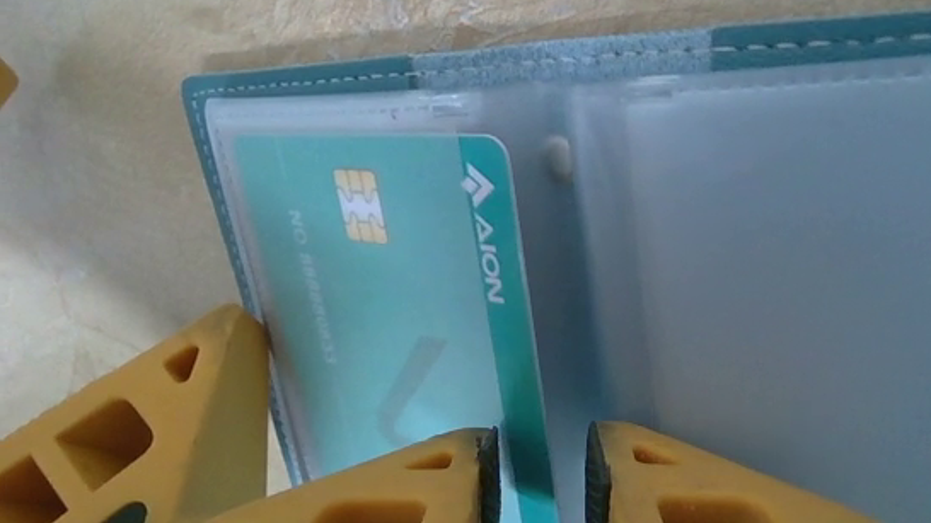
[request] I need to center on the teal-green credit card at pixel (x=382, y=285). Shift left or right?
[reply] left
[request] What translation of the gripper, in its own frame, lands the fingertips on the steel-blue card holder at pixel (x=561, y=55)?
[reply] 0.2 centimetres right, then 5.2 centimetres up, then 1.6 centimetres forward
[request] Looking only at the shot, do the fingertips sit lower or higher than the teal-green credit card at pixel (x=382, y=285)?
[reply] lower
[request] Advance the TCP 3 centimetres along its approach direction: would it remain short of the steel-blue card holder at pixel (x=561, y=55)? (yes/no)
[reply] no
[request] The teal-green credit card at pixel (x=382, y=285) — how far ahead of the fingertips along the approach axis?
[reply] approx. 1.7 centimetres
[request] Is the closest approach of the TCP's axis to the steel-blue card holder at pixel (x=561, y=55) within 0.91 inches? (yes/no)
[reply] no
